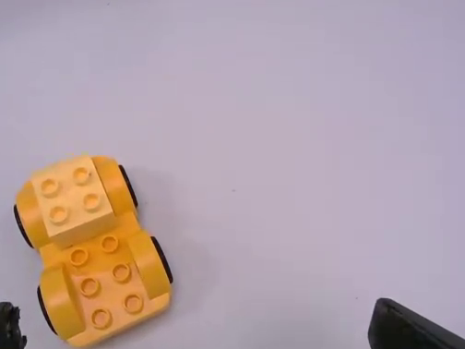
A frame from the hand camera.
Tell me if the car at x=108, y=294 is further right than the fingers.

no

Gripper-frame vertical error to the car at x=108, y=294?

down by 1.8 inches

